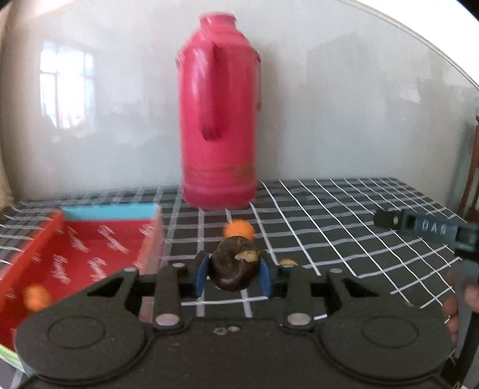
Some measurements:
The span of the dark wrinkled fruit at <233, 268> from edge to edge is 28 millimetres.
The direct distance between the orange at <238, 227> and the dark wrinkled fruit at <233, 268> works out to 162 millimetres.
